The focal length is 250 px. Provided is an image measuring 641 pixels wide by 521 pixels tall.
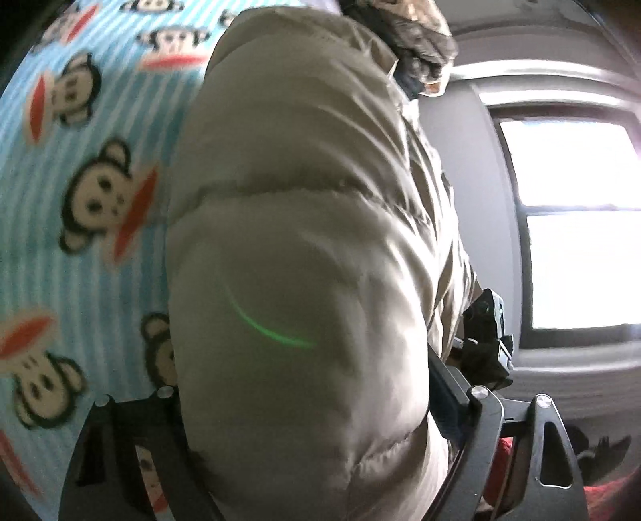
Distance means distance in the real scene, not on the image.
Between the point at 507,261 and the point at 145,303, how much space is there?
51.28 inches

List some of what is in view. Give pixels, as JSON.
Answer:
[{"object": "bright window", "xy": [577, 225]}]

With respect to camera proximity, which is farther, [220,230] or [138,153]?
[138,153]

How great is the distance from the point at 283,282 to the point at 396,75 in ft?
2.592

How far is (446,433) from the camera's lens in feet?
0.241

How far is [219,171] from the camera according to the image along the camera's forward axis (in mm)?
71

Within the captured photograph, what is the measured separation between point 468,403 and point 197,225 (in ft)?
0.367

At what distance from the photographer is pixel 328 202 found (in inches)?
2.78

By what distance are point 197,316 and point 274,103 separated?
76 mm

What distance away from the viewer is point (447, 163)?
107.2 centimetres

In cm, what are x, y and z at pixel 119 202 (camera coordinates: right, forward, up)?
(-10.9, 9.5, 3.8)

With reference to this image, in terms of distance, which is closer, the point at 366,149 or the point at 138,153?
the point at 366,149

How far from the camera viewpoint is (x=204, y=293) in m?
0.066

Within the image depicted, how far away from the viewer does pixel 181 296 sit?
71 millimetres

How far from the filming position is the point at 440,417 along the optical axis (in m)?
0.078

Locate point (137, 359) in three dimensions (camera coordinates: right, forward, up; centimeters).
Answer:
(-9.7, 9.7, -4.4)

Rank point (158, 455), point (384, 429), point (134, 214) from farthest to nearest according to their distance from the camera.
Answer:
1. point (134, 214)
2. point (384, 429)
3. point (158, 455)

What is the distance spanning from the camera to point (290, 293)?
6.3 cm
